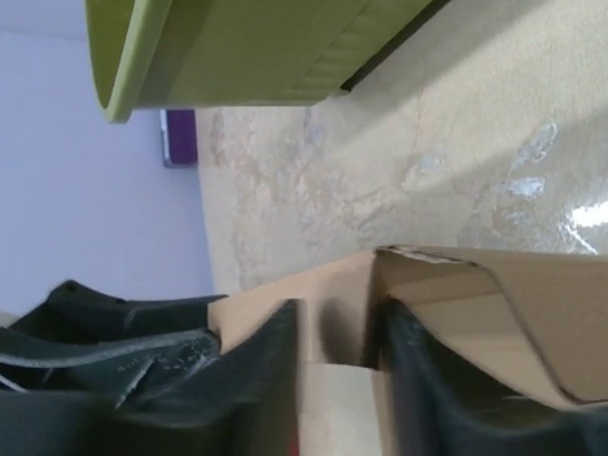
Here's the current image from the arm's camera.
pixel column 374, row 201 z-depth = 0.365 m.
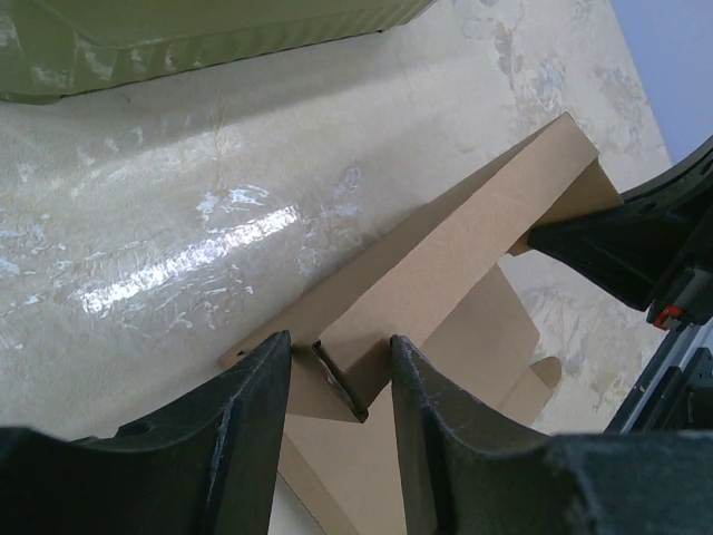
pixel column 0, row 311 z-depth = 0.194 m.
